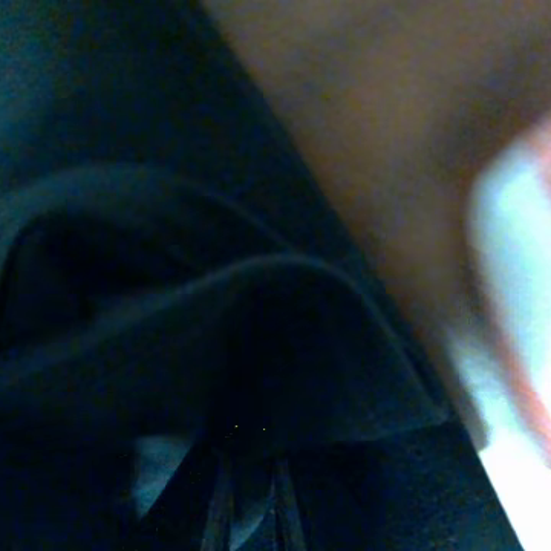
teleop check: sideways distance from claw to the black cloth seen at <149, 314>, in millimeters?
20 millimeters to the left
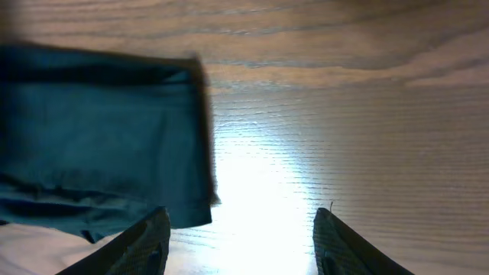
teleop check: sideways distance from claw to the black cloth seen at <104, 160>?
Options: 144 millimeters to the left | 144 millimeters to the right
144 millimeters to the left
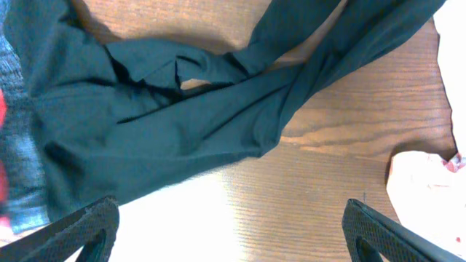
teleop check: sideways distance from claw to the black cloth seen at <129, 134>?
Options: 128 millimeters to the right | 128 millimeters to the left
128 millimeters to the left
